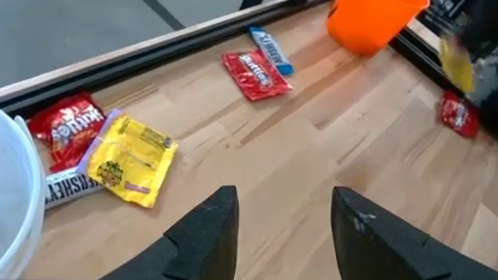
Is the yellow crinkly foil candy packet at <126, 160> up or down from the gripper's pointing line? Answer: down
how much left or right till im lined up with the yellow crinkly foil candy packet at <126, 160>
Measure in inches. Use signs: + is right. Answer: -5.1
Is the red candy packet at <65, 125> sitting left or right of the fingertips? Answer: left
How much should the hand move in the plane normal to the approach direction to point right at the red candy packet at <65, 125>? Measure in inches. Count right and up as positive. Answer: -7.2, -2.1
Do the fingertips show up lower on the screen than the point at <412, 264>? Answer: no
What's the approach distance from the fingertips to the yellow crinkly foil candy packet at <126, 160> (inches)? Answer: 9.2
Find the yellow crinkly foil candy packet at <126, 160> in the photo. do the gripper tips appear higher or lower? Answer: lower
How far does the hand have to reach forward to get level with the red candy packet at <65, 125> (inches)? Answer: 9.4
